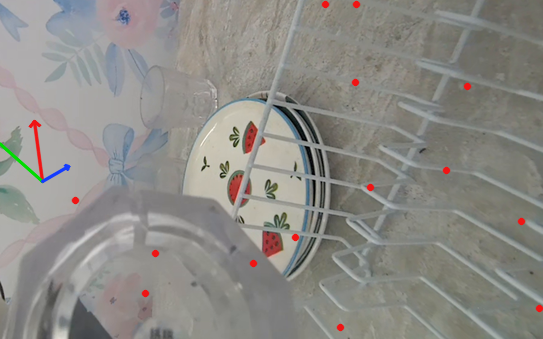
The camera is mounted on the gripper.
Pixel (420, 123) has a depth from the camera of 366 mm.
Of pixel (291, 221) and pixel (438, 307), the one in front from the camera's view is pixel (438, 307).
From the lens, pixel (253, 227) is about 449 mm away.
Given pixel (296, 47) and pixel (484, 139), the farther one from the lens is pixel (296, 47).
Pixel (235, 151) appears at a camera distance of 491 mm.
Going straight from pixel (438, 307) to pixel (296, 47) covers 263 mm.
